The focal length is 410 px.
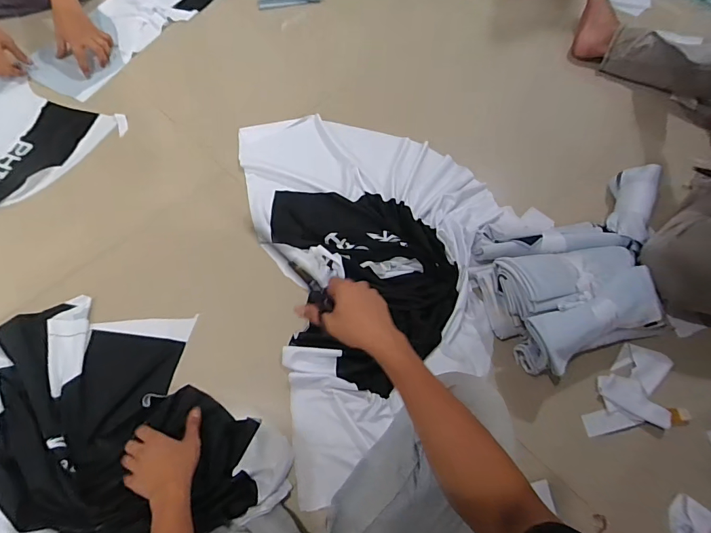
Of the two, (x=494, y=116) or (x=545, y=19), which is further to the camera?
(x=494, y=116)

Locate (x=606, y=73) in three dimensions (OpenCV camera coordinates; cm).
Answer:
(67.3, -51.7, 109.5)

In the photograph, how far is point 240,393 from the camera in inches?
28.46

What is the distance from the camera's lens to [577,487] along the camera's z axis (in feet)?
2.324

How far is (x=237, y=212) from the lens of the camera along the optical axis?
86.2cm

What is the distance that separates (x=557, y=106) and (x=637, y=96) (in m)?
0.190

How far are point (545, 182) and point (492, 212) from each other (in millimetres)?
486

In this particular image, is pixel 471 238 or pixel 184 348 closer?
pixel 184 348

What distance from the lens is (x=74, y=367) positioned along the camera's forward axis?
0.722 m

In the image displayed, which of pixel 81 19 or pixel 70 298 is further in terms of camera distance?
pixel 81 19

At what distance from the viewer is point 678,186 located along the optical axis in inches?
40.68

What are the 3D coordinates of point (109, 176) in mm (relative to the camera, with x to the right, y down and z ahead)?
(-555, -203, 923)

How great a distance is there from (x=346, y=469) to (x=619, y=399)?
1.724 feet

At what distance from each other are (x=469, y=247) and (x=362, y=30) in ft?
4.196

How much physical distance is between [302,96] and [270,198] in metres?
0.417

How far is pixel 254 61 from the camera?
3.697 ft

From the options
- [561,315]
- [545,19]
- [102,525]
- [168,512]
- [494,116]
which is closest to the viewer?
[168,512]

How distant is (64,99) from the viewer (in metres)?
0.996

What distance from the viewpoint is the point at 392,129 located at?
5.837ft

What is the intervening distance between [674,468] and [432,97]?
1.349m

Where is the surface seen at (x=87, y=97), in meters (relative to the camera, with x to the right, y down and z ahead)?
(-0.658, -0.414, 1.003)

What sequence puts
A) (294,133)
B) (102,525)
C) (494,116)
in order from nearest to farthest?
(102,525), (294,133), (494,116)

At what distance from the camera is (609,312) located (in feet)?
2.450
